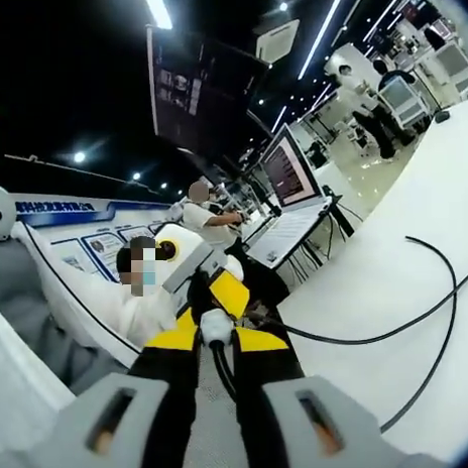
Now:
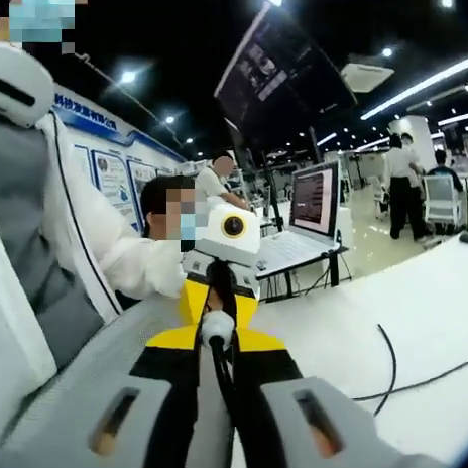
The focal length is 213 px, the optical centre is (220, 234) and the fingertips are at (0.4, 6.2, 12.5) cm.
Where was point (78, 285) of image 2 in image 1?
[102, 355]
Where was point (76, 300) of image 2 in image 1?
[103, 366]
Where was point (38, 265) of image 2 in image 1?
[57, 346]
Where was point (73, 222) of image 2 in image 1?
[80, 306]
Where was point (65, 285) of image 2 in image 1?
[91, 358]
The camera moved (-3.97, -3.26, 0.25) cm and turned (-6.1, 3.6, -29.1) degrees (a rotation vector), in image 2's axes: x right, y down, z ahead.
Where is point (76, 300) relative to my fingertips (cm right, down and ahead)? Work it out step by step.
Same point in image 1: (103, 366)
Lens distortion: noticeable, but triangulation still works here
Corrected for the turn = (103, 366) rotated by (6.1, -3.6, 29.1) degrees = (46, 267)
Parallax in y = 267 - 300 = -33 px
Pixels from centre = 267 - 234 = 33 px
Depth = (focal length · move down - pixels from centre · move ahead) / parallax = (213 · (-3.26) - 33 · 0.25) / (-33) = (-694.38 - 8.25) / (-33) = -702.63 / (-33) = 21.3 cm
Right of the camera ≈ -18.0 cm
Down from the camera ≈ 8.3 cm
From the fingertips = (right, down, depth) - fingertips = (-18.0, 8.3, 21.3) - (0.4, 6.2, 12.5) = (-18.4, 2.1, 8.8) cm
If I closed now, would that point be between the fingertips? no
